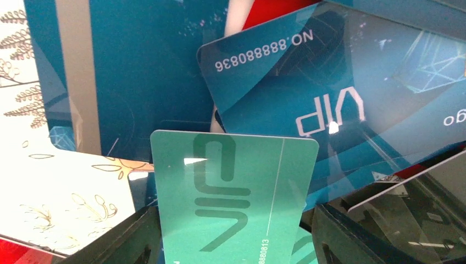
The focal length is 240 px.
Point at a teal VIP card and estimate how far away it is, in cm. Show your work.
Pixel: (233, 178)
Endpoints: (157, 196), (304, 204)
Size in the image = sqrt((304 - 157)**2 + (204 - 196)**2) = 147 px
Actual size ~ 5.5 cm
Distance = focal length * actual size / size in the image = 240 * 5.5 / 147 = 9.0 cm
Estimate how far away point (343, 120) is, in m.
0.07
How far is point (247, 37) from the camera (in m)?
0.07
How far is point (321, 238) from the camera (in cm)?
8.9
